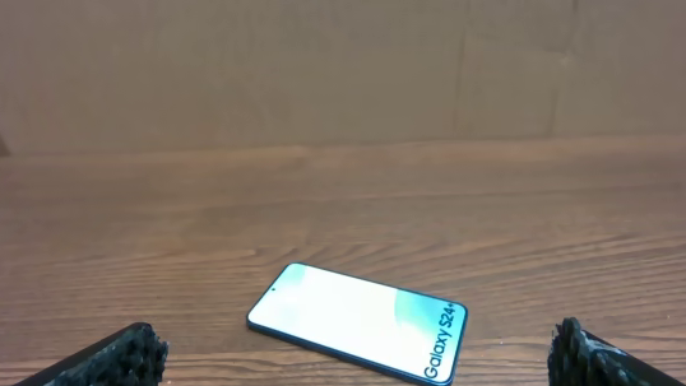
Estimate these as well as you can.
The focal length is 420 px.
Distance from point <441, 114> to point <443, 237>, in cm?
Just about 25.9 centimeters.
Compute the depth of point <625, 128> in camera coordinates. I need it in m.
0.609 meters from the camera.
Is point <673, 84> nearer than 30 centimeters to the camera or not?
No
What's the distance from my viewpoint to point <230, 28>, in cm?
It's about 54.9 centimeters away.
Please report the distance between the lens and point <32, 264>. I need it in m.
Roughly 0.402 meters from the viewpoint.
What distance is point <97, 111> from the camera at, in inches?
23.8 inches or so.
